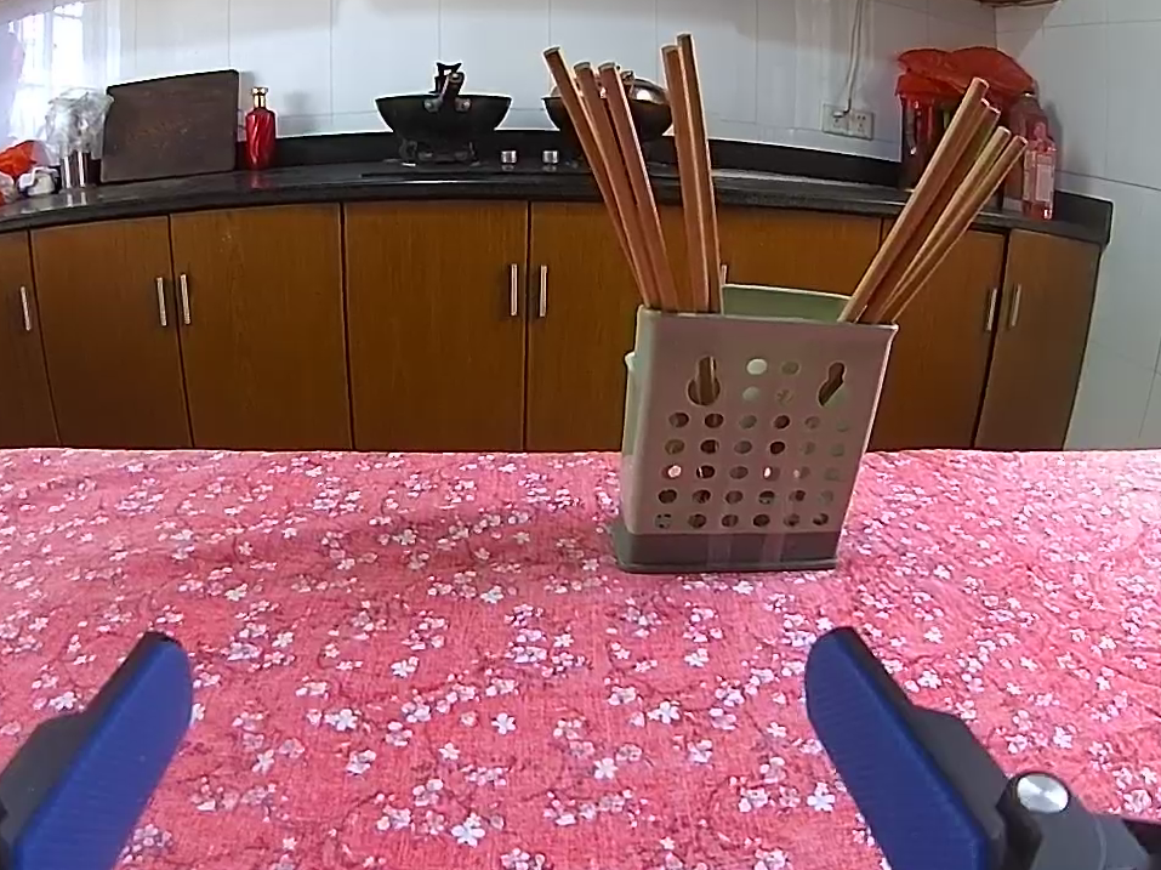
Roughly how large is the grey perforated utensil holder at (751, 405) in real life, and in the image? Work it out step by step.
Real size ≈ 15.0 cm
Edge pixels: (738, 569), (768, 287)
Size in the image = √((768 − 738)² + (569 − 287)²) = 284 px
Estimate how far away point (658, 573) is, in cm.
37.7
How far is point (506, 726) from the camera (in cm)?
27.3
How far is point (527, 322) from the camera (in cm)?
148.8
